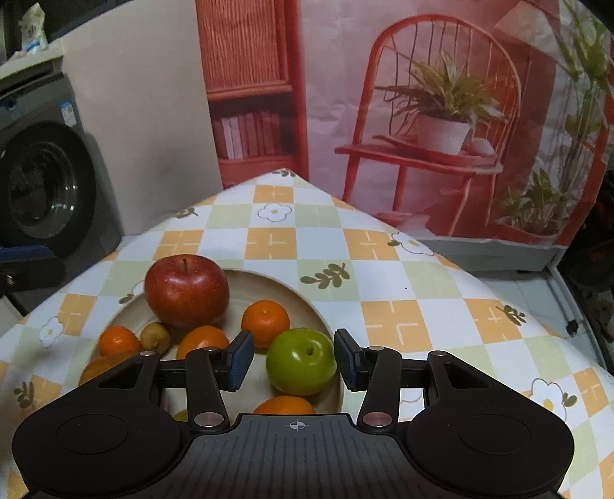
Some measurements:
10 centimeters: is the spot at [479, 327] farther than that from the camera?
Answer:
Yes.
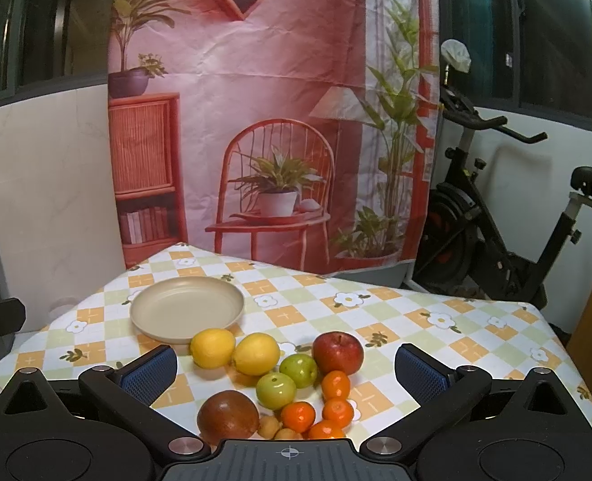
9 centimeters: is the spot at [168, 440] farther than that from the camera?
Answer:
No.
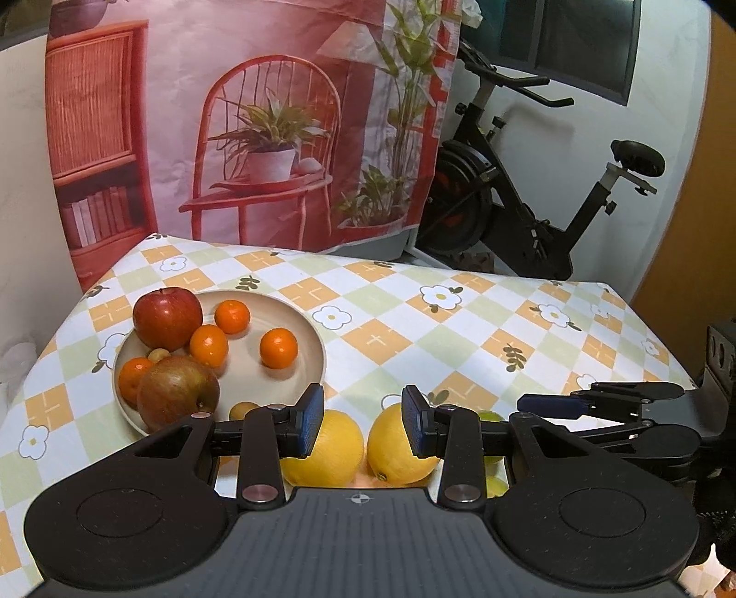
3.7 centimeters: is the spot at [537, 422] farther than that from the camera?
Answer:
Yes.
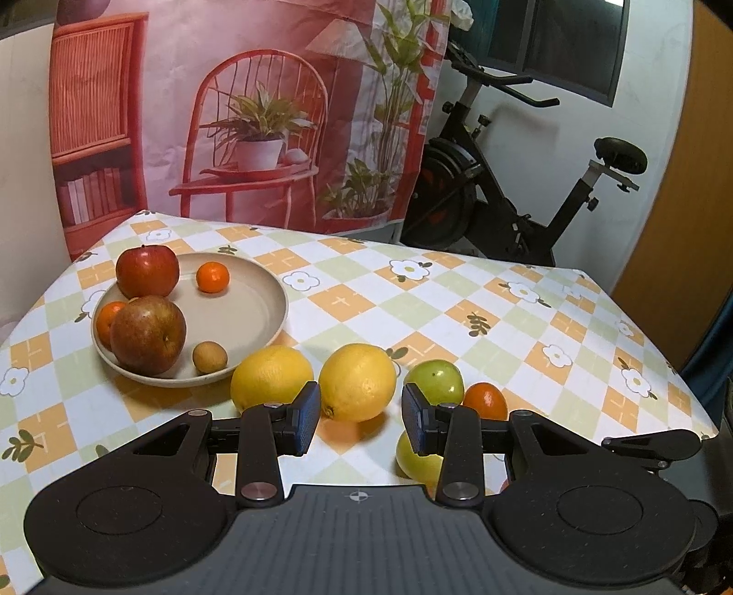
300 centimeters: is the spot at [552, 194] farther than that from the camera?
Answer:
No.
